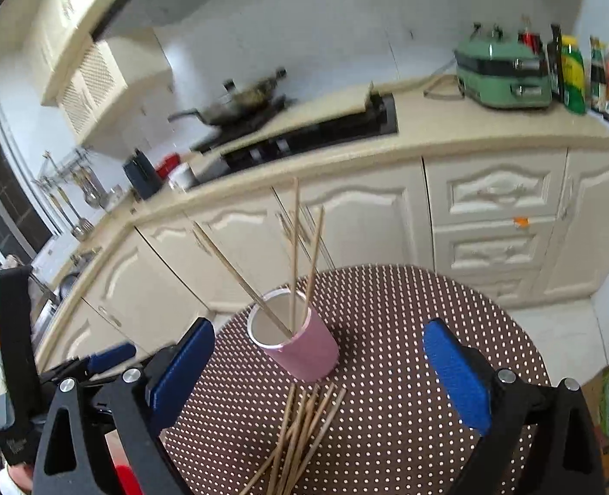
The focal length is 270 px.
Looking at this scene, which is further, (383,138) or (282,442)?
(383,138)

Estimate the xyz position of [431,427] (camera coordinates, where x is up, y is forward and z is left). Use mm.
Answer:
(-199, 218, -136)

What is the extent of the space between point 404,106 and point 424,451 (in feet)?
2.83

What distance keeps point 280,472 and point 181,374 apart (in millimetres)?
274

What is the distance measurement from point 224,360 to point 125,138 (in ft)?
5.73

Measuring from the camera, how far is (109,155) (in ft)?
4.37

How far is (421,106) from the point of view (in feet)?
2.20

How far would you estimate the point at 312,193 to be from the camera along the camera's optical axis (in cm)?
69.0

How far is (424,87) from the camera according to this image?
2.620ft

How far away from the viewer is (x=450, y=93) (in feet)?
2.28

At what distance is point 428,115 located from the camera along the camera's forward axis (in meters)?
0.60

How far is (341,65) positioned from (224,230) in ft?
2.59

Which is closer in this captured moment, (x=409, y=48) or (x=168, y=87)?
(x=409, y=48)

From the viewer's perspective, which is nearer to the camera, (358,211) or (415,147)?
(415,147)

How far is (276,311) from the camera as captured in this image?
31.7 cm

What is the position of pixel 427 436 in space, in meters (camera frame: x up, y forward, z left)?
(-0.206, 0.211, -0.130)

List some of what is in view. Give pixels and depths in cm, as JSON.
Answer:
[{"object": "green appliance", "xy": [504, 80], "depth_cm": 41.4}]

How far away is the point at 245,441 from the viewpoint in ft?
0.92
